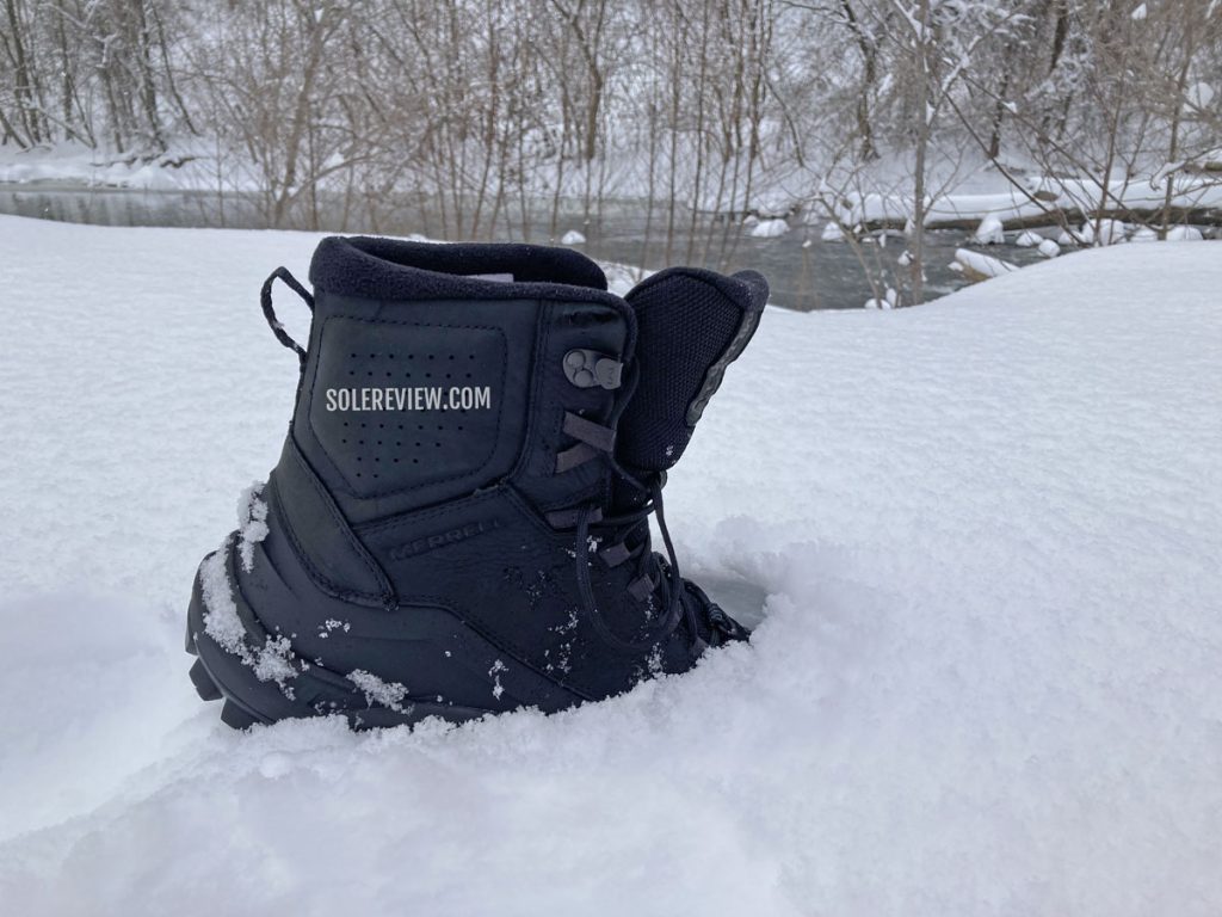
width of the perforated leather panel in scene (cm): 8.8
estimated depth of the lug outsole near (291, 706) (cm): 51.5
